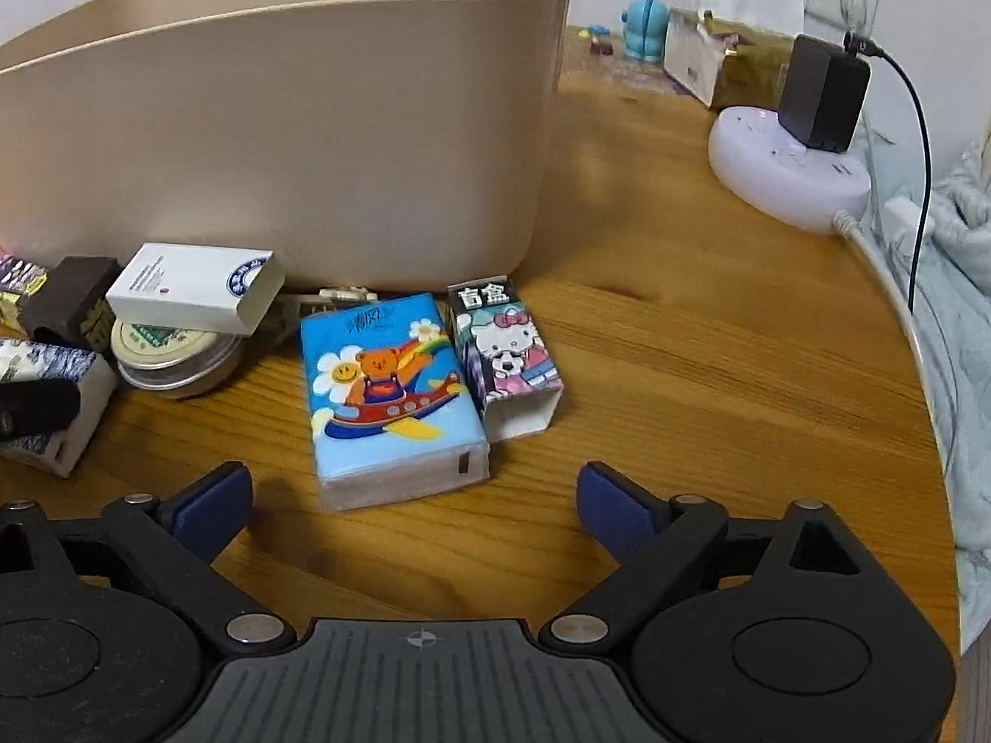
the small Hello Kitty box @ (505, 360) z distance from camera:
16.4cm
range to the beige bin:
15.0cm
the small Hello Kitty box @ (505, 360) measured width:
2.7cm
